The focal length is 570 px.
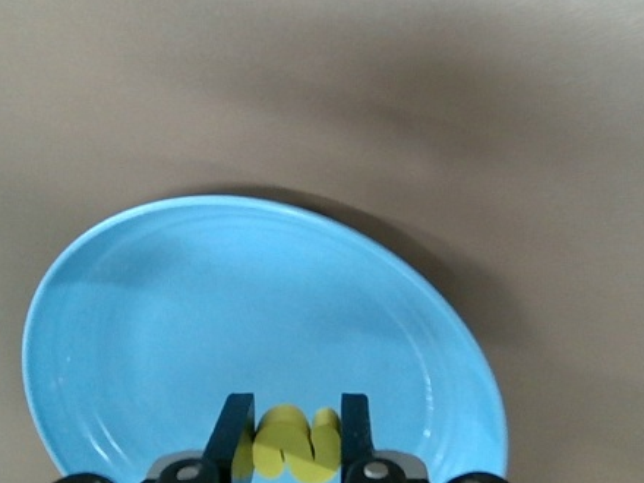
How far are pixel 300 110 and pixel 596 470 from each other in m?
0.185

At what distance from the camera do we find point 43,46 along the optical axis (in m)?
0.205

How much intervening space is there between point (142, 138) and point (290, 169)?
0.058 metres

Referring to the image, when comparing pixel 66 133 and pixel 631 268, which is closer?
pixel 631 268

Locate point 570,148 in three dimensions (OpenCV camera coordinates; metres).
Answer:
(0.081, -0.030, 0.181)

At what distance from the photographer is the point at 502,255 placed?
0.659 ft

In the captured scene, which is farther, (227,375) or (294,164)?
(227,375)

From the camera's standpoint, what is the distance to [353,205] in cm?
20.5

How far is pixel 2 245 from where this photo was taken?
0.247 metres

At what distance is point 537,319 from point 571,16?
105 mm

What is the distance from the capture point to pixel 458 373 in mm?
209

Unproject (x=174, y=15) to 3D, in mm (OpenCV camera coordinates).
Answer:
(-50, -77, 190)

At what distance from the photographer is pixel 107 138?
214mm

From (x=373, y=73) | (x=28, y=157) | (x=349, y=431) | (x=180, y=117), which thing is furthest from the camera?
(x=28, y=157)

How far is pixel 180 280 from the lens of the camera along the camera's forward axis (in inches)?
8.83

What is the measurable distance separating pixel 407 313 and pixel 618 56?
10.9cm

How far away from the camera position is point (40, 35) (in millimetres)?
204

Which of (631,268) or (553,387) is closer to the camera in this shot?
(631,268)

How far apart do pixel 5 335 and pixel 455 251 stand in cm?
21.1

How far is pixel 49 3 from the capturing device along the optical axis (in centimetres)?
19.8

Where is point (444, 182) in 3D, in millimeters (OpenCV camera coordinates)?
(42, -21, 194)

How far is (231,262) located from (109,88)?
0.078 metres

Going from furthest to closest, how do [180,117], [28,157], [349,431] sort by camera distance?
[28,157] > [180,117] > [349,431]
